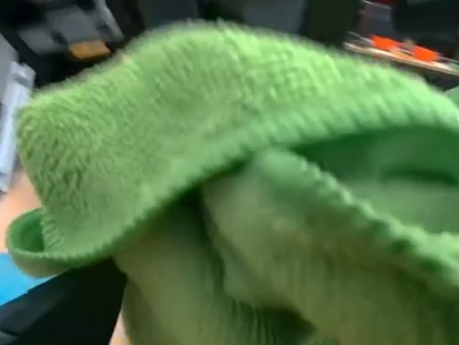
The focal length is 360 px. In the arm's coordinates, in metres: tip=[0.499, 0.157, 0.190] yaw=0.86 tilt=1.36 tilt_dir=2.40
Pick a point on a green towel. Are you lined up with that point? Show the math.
Green towel: at (284, 182)
Spot straight below the gripper: (249, 262)
Error right in the picture ≈ -0.005 m (measured in the arm's xy plane; from this camera angle, the point appears right of the landing spot)
Error up in the picture ≈ -0.024 m (measured in the arm's xy plane; from this camera angle, the point appears above the landing spot)
Picture right, in the arm's axes = (cos(yaw), sin(yaw)) = (cos(0.86), sin(0.86)) = (0.652, 0.758)
Picture up, in the arm's axes = (-sin(yaw), cos(yaw)) = (-0.758, 0.652)
Move = error right × picture right + error up × picture up = -0.005 × (0.652, 0.758) + (-0.024) × (-0.758, 0.652) = (0.015, -0.019) m
Goal = tip + move = (0.499, 0.157) + (0.015, -0.019) = (0.514, 0.138) m
Distance to move = √(0.015² + (-0.019)²) = 0.024 m
Lined up (within 0.02 m)? 0.024 ≥ 0.02, so no
